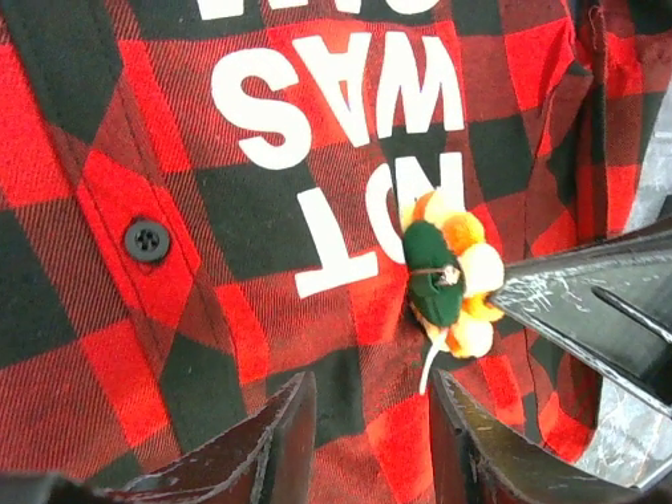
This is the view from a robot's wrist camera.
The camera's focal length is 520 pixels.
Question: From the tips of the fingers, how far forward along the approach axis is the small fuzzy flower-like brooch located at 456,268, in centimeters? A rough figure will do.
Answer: 5cm

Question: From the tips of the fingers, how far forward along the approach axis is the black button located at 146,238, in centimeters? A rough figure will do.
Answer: 4cm

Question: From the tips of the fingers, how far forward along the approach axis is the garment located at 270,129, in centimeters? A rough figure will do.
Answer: 8cm

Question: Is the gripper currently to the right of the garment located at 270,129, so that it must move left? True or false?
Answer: True

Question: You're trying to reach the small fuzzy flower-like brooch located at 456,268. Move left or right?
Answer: Right

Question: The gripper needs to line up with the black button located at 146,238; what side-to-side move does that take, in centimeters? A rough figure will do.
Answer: Left: 7cm

